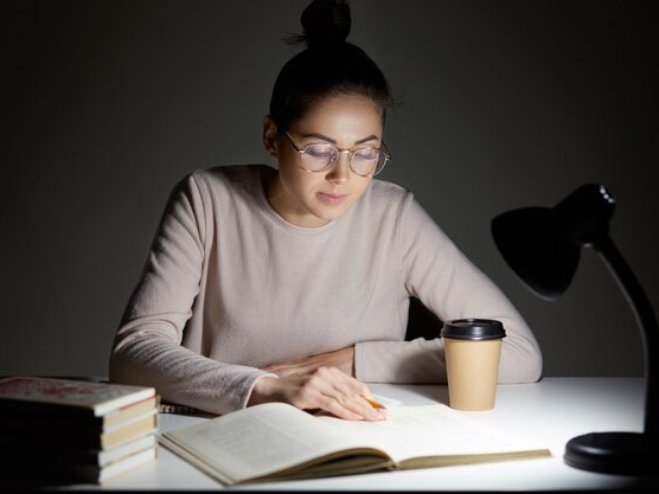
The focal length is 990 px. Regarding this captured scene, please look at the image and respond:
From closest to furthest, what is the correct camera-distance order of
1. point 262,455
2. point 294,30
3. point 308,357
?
point 262,455 < point 308,357 < point 294,30

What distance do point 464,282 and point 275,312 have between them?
42cm

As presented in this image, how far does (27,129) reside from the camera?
3.48 m

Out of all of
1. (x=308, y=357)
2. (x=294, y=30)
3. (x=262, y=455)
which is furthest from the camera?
(x=294, y=30)

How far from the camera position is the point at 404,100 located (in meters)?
3.45

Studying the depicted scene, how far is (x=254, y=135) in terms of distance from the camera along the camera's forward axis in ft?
11.4

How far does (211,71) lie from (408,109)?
695mm

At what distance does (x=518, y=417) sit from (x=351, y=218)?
2.44 feet

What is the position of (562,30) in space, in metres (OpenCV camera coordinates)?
(0.80, -0.75, 3.44)

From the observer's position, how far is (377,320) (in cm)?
227

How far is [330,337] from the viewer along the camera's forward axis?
7.29 ft

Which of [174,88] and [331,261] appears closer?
[331,261]

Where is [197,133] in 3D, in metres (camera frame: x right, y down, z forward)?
(-0.46, -0.40, 3.46)

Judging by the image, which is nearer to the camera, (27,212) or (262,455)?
(262,455)

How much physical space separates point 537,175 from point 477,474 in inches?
89.7

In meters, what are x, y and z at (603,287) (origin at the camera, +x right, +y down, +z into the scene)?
(0.97, 0.14, 3.53)

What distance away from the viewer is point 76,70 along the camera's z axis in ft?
11.3

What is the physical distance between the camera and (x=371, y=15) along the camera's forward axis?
341cm

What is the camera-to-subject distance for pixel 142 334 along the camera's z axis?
6.35ft

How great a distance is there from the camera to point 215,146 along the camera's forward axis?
11.4ft

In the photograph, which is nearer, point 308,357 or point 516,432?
point 516,432

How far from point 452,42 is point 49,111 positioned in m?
1.43

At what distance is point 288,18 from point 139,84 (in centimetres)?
57
